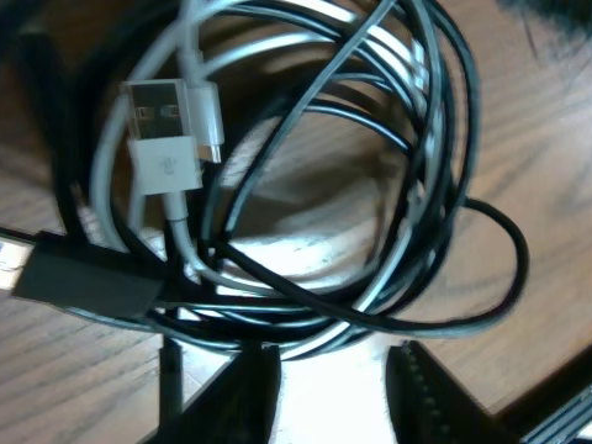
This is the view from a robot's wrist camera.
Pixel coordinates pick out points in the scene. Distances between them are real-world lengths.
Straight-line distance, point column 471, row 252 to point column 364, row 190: eight centimetres.
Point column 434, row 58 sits fourteen centimetres from the camera.
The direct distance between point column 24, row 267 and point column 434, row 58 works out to thirteen centimetres.
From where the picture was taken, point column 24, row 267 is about nine centimetres away.
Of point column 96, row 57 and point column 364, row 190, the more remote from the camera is point column 364, row 190.
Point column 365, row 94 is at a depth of fifteen centimetres.
